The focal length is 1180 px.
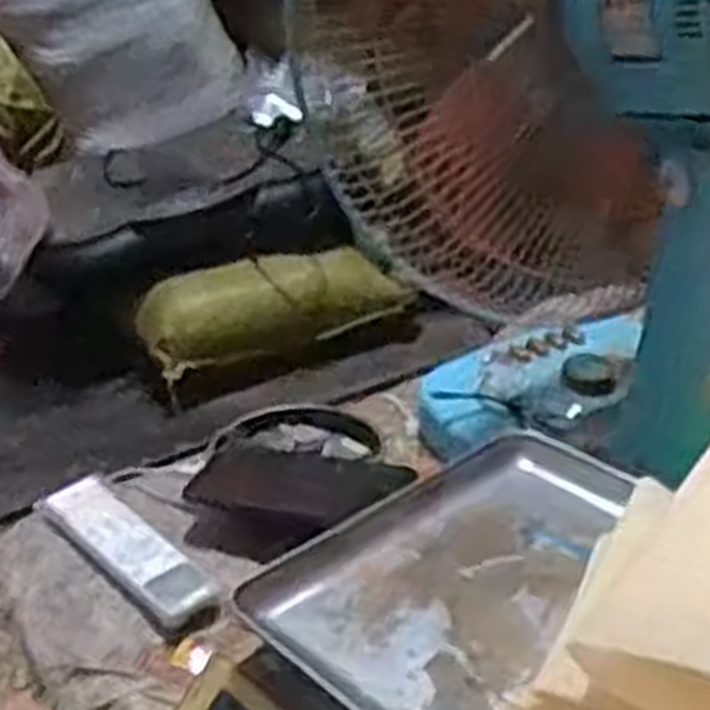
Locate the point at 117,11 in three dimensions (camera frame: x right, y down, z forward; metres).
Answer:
(-0.404, -0.587, 1.968)

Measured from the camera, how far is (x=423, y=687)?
556 millimetres

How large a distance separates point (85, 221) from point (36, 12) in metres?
0.388

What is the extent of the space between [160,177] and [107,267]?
19.6cm

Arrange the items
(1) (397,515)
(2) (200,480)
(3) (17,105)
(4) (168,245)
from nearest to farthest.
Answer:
(1) (397,515) < (2) (200,480) < (4) (168,245) < (3) (17,105)

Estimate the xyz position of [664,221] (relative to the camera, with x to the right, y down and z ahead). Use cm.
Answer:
(19.3, -8.4, 75.3)

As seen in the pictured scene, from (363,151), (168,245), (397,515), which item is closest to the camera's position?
(397,515)

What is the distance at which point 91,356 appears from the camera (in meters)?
1.842

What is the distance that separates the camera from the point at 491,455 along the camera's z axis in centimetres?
71.9

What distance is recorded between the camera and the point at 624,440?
0.798 meters

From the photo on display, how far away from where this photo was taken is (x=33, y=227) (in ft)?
6.143

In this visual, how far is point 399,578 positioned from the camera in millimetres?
624

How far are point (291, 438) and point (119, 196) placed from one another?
1079 mm

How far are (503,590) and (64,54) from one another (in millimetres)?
1586

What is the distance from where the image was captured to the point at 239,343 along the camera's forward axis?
1.835 meters

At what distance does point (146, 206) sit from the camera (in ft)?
6.138

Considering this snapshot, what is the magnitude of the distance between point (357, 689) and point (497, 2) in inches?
17.90

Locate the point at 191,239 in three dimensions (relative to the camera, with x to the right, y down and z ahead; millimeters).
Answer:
(-254, -181, 1821)

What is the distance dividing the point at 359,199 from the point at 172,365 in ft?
3.324

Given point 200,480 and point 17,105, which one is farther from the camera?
point 17,105

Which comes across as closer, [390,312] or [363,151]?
[363,151]

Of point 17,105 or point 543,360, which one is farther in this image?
point 17,105

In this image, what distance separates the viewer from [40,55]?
1975 millimetres
